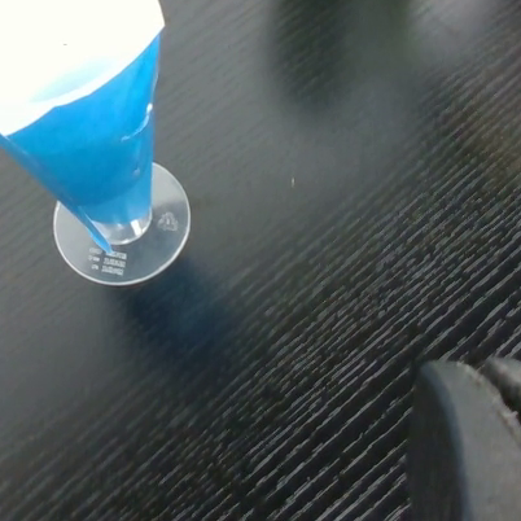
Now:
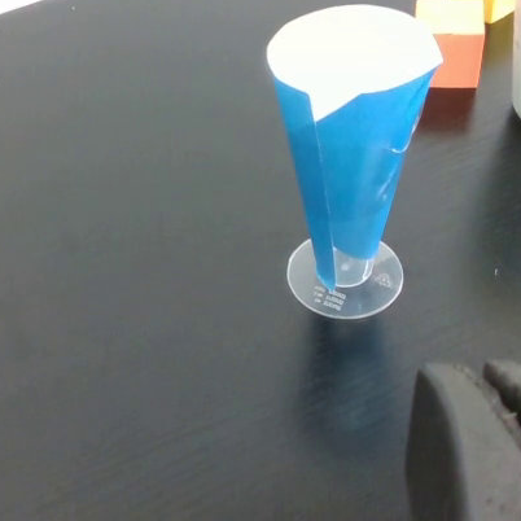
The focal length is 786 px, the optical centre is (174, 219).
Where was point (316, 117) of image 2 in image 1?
[6, 132]
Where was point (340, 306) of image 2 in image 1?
[122, 269]
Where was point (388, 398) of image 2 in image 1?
[191, 383]
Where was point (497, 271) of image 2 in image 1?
[293, 180]
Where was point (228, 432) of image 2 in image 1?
[13, 473]
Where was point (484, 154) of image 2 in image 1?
[264, 14]
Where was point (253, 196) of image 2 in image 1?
hidden
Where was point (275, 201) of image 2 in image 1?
hidden
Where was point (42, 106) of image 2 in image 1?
out of view
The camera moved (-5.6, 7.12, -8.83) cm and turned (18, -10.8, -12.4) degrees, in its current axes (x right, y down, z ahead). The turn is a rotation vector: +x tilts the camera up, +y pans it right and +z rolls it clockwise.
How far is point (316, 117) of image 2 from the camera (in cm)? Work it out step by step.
Match in image 1: (6, 132)
Lens distortion: small
Without the rotation = (6, 132) rotated by (-18, 10.8, 12.4) degrees = (151, 362)
Parallax in y = 362 - 117 = 245 px
Pixels from centre = 362 - 219 = 143 px
Depth = (focal length · move down - pixels from centre · move ahead) / parallax = (786 · 7.12 - 143 · (-8.83)) / 245 = (5596.32 - (-1262.69)) / 245 = 6859.01 / 245 = 28.0 cm
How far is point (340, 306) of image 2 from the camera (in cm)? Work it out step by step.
Match in image 1: (122, 269)
Lens distortion: small
Without the rotation = (122, 269) rotated by (-18, 10.8, 12.4) degrees = (234, 533)
Parallax in y = 533 - 306 = 227 px
Pixels from centre = 533 - 219 = 314 px
Depth = (focal length · move down - pixels from centre · move ahead) / parallax = (786 · 7.12 - 314 · (-8.83)) / 227 = (5596.32 - (-2772.62)) / 227 = 8368.94 / 227 = 36.9 cm
